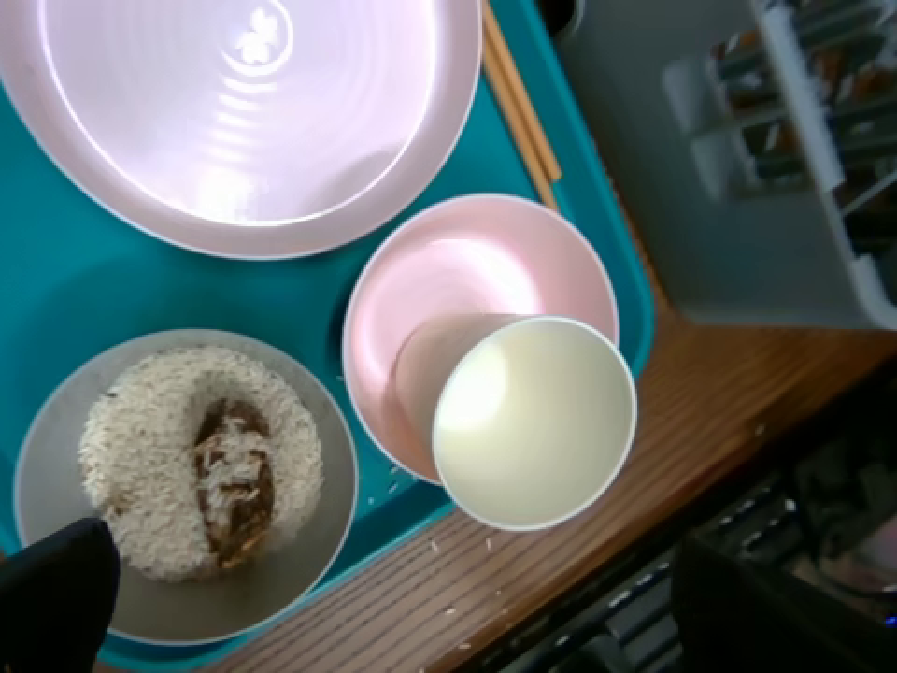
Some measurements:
Q: If the jaws kept going straight ahead, would they pass within 2 inches of the off-white cup at column 531, row 421?
A: No
Q: The gripper must shift which way to line up with the pink bowl at column 453, row 281, left or right?
A: Right
Q: How far away does the pink bowl at column 453, row 281 sit from the point where this was shot?
A: Approx. 10.7 inches
